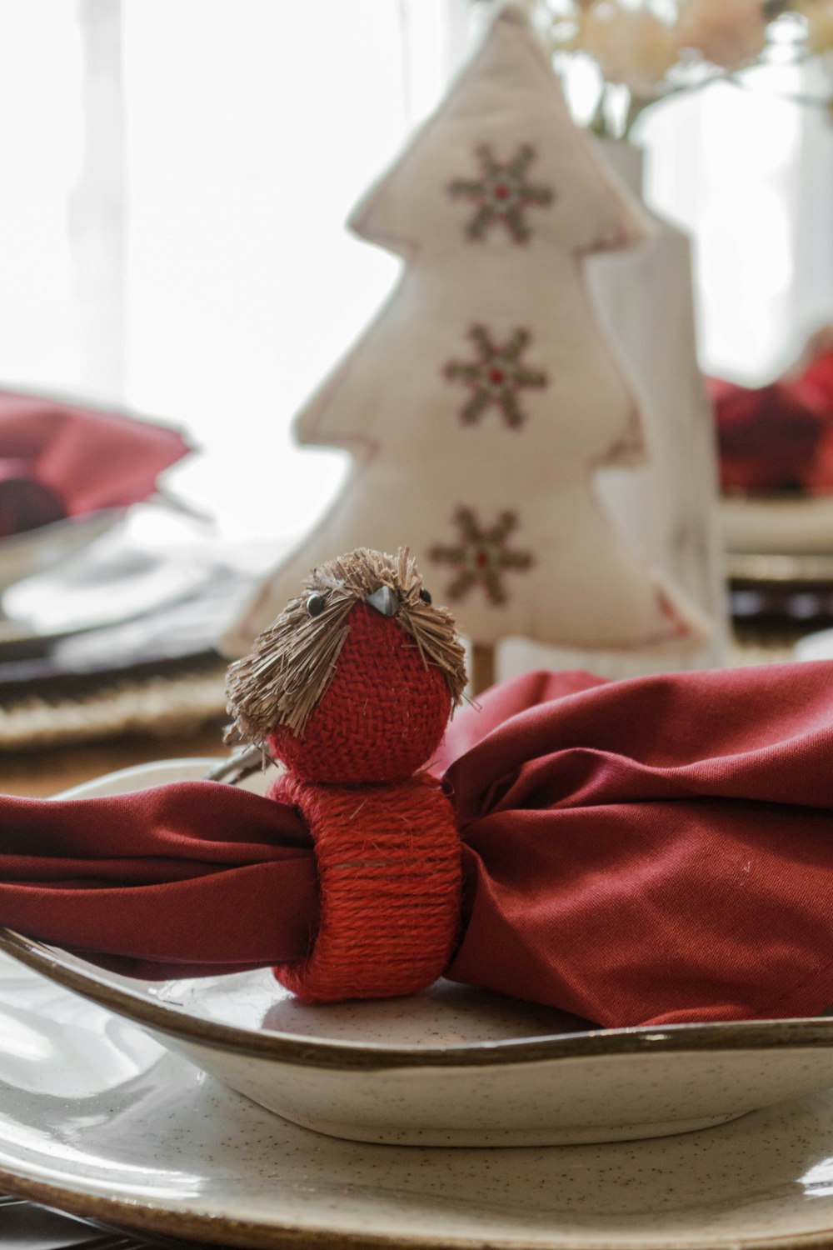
From the camera, how far is the white vase?
A) 38.8 centimeters
B) 18.5 centimeters
C) 81.7 centimeters
D) 171.9 centimeters
C
Say which is more distant from the camera: pixel (755, 49) or the bird ornament @ (365, 767).
A) the bird ornament @ (365, 767)
B) pixel (755, 49)
B
How far away from the viewer does the jute twine wrapping sit?
A) 66.9 centimeters
B) 37.6 centimeters
B
please estimate depth for pixel (112, 727)
A) 67.0 centimeters
B) 105.1 centimeters
A
Tell me which of pixel (819, 952) and pixel (454, 222) sits nearer to the lens.
A) pixel (819, 952)
B) pixel (454, 222)
A
Distance between the bird ornament @ (365, 767) and the white vase @ (672, 442) please
A) 167.5 centimeters
B) 24.3 centimeters
C) 46.2 centimeters
D) 88.0 centimeters
C
Measure the straight-line distance from the jute twine wrapping @ (377, 887) to pixel (819, 952).
A) 75.8 centimeters
B) 17.7 centimeters
C) 36.7 centimeters
D) 8.6 centimeters
D
